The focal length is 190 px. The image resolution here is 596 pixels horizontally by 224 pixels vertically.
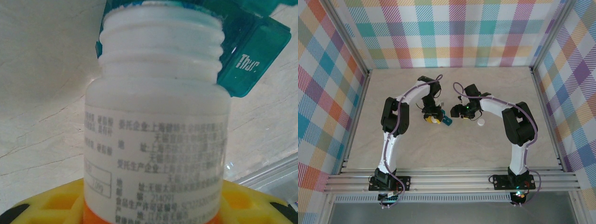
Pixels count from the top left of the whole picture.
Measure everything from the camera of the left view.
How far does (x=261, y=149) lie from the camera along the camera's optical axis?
0.245 meters

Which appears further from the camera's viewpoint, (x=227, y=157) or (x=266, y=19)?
(x=227, y=157)

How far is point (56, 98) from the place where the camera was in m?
0.099

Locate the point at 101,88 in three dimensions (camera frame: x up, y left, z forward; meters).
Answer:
(0.007, 0.014, 0.054)

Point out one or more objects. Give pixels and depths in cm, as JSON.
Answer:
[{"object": "small white cylindrical plastic bottle", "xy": [156, 140], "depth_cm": 4.9}]

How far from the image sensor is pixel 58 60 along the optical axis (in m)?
0.086

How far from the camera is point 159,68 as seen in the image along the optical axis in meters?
0.050

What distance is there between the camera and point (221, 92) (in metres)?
0.056

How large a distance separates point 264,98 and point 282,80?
0.063 ft

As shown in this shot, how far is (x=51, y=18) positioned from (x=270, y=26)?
93 millimetres

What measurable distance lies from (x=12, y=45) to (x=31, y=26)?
12 millimetres

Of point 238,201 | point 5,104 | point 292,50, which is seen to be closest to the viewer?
point 238,201

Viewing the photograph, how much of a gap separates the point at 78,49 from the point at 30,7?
0.023 metres

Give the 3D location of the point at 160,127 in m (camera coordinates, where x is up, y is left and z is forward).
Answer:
(-0.004, -0.003, 0.048)

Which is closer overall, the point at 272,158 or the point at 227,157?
the point at 227,157

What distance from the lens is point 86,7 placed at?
0.075 m

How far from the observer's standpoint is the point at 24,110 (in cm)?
9.7

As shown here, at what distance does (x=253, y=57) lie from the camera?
9.1 cm
